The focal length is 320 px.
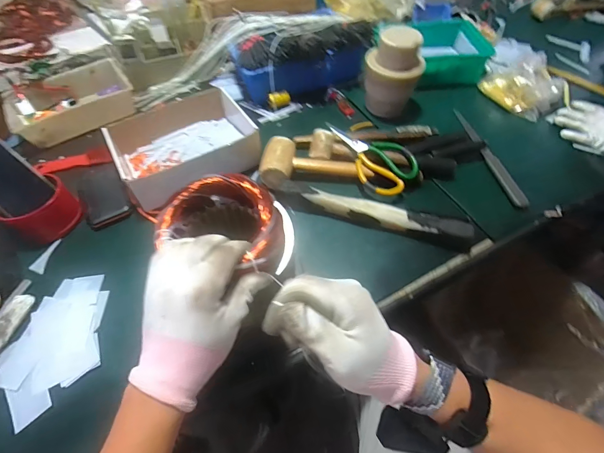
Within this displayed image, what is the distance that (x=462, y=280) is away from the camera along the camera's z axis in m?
1.06

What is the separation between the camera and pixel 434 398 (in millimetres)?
263

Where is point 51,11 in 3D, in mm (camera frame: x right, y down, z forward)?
(-843, -722, 1091)

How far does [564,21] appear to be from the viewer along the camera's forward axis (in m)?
1.02

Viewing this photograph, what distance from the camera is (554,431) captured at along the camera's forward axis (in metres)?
0.27

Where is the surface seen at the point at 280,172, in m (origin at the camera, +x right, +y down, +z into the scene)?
(-0.038, -0.095, 0.567)

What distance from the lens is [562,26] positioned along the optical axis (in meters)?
1.02

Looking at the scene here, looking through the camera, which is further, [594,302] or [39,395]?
[594,302]

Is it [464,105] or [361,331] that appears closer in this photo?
[361,331]

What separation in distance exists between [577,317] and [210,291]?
3.192 ft

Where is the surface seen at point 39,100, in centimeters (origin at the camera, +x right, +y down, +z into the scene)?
(-61.3, -29.5, 75.7)

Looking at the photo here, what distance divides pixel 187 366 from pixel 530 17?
1.35 m

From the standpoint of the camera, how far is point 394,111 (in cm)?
72.9

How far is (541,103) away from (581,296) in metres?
0.48

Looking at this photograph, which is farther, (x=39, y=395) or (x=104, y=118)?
(x=104, y=118)

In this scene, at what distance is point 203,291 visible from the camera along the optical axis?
0.886 ft

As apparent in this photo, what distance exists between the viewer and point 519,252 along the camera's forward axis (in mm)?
911

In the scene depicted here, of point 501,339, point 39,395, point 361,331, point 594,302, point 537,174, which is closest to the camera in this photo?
point 361,331

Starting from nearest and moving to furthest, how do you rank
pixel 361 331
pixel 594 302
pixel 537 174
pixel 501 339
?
pixel 361 331, pixel 537 174, pixel 594 302, pixel 501 339

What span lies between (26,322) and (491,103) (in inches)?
38.50

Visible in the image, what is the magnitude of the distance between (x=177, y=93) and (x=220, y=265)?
27.50 inches

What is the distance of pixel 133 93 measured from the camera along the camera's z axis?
0.80m

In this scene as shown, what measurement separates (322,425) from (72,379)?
80.9cm
